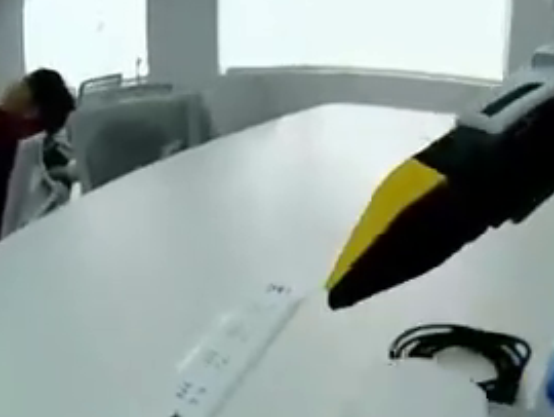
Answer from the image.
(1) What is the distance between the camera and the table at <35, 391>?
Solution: 0.35 meters
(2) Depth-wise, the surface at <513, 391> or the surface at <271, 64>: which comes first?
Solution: The surface at <513, 391>
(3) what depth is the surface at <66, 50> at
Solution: 3.71 meters
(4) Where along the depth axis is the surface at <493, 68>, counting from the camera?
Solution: 2.10 meters
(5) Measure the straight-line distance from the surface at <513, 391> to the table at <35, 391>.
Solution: 0.43 meters
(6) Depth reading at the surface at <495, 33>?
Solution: 2.03 meters
